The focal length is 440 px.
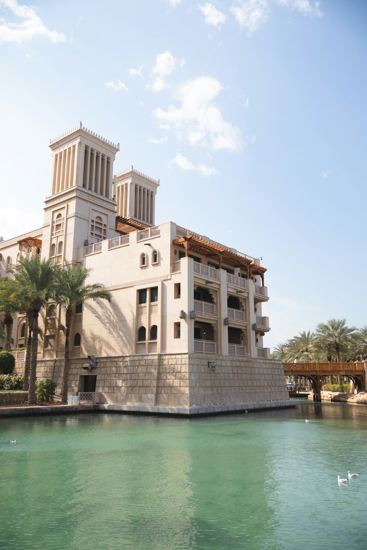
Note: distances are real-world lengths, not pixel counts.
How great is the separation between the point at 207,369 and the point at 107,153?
22101mm

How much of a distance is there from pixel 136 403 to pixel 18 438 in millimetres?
12258

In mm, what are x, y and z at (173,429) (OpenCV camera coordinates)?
(-441, 6770, 19266)

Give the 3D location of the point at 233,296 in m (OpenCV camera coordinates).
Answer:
(4.00, 1.76, 35.47)

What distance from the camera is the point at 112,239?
111ft

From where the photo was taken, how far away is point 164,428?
19.8 m

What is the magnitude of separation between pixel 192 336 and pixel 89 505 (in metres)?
19.6

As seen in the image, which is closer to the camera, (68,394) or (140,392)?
(140,392)

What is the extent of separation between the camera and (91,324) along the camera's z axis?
33.1 meters

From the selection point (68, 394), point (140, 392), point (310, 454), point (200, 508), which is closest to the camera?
point (200, 508)

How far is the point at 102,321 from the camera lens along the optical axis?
32406 millimetres

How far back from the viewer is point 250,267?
3556 cm

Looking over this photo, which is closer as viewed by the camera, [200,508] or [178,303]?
[200,508]

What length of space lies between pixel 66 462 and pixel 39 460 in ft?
2.63

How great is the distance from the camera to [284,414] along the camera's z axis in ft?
92.1

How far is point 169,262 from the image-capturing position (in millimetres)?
28969

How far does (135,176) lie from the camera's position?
4725 cm

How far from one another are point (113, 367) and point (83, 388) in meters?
3.88

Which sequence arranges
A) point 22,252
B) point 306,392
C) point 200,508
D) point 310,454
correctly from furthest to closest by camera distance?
point 306,392 → point 22,252 → point 310,454 → point 200,508

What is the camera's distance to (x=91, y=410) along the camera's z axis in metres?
28.1

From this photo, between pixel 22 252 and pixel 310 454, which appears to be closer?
pixel 310 454

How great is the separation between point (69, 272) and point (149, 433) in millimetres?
15419

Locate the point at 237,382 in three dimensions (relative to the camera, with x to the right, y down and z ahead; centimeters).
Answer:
(374, 739, 3028)
